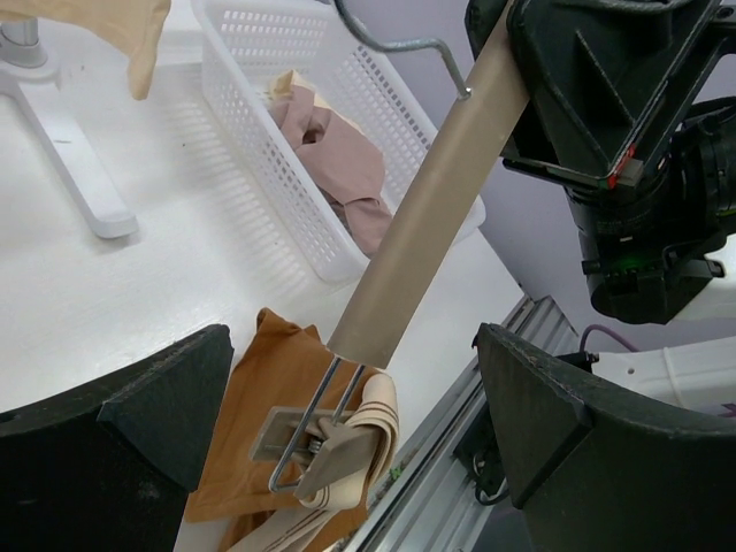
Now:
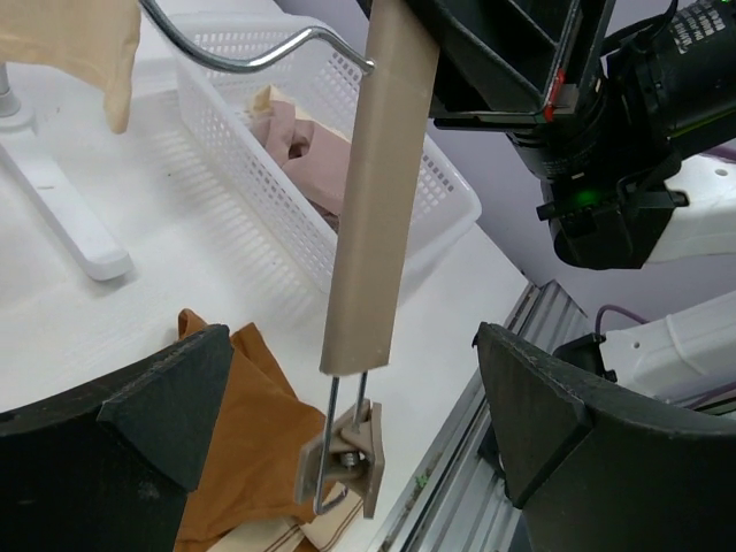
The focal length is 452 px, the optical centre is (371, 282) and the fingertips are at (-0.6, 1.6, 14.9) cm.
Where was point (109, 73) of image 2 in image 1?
[137, 39]
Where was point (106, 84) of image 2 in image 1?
[133, 50]
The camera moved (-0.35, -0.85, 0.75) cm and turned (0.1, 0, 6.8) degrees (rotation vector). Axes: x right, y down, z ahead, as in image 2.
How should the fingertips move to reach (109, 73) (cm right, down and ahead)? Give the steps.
In image 1: (137, 39)
Lens distortion: small
Without the rotation = (137, 39) rotated by (-0.1, 0, -6.8) degrees = (110, 69)
Shift in y = 69 − 73 = -4 px, too small to triangulate
Depth ≈ 27.2 cm
Right of the camera ≈ -16.0 cm
Down from the camera ≈ -12.8 cm
Offset = (right, down, depth) − fingertips = (-16.0, -12.8, 27.2) − (-0.6, 1.6, 14.9) = (-15.4, -14.4, 12.3) cm
Between the fingers? no
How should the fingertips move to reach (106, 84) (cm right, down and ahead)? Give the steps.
In image 1: (133, 50)
Lens distortion: small
Without the rotation = (133, 50) rotated by (-0.1, 0, -6.8) degrees = (107, 81)
Shift in y = 81 − 84 = -3 px, too small to triangulate
Depth ≈ 27.9 cm
Right of the camera ≈ -16.6 cm
Down from the camera ≈ -12.4 cm
Offset = (right, down, depth) − fingertips = (-16.6, -12.4, 27.9) − (-0.6, 1.6, 14.9) = (-16.0, -14.0, 13.0) cm
Between the fingers? no
